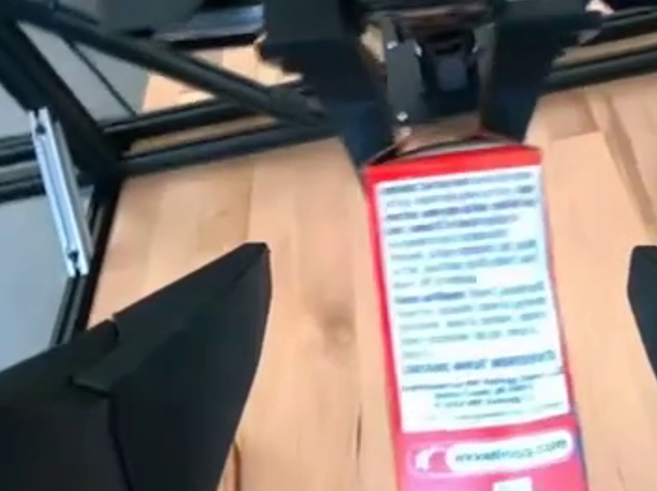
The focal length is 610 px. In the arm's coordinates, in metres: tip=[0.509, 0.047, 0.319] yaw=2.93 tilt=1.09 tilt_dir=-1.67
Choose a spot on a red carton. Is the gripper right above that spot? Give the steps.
Red carton: at (482, 408)
Spot straight below the gripper: (472, 329)
Offset right in the picture ≈ 0.000 m
Offset up in the picture ≈ -0.013 m
Picture right, in the arm's axes = (cos(yaw), sin(yaw)) = (cos(2.93), sin(2.93)) = (-0.978, 0.210)
Picture up, in the arm's axes = (-sin(yaw), cos(yaw)) = (-0.210, -0.978)
Move = offset right * picture right + offset up * picture up = 0.000 * (-0.978, 0.210) + (-0.013) * (-0.210, -0.978) = (0.003, 0.013) m
New position = tip + move = (0.509, 0.047) + (0.003, 0.013) = (0.512, 0.060) m
Length of the move = sqrt(0.003^2 + 0.013^2) = 0.013 m
Lined up (within 0.02 m)? 0.013 < 0.02, so yes
